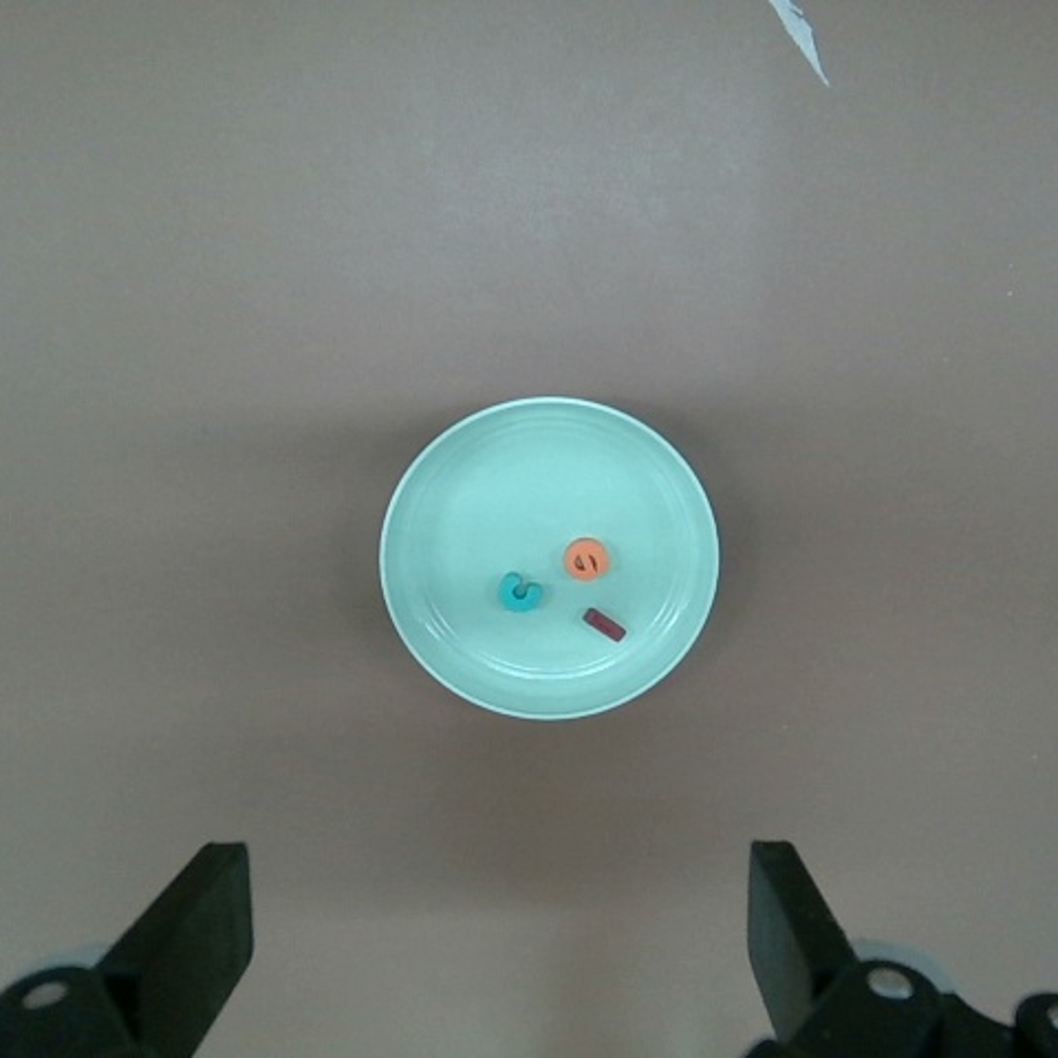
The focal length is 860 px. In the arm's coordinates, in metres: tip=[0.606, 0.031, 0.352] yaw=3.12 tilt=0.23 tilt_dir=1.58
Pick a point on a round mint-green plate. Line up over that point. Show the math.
Round mint-green plate: pixel (521, 479)
Spot straight below the gripper: (531, 458)
Error right in the image ≈ -0.007 m
Error up in the image ≈ -0.013 m
Image right, in the arm's axes = (cos(yaw), sin(yaw)) = (cos(3.12), sin(3.12)) = (-1.000, 0.022)
Image up, in the arm's axes = (-sin(yaw), cos(yaw)) = (-0.022, -1.000)
Move = error right · image right + error up · image up = -0.007 · (-1.000, 0.022) + (-0.013) · (-0.022, -1.000) = (0.007, 0.013) m
Target = tip + move = (0.606, 0.031) + (0.007, 0.013) = (0.613, 0.044) m
Length of the move = √(0.007² + 0.013²) = 0.015 m
Lined up before moving (within 0.02 m)? 0.015 < 0.02, so yes
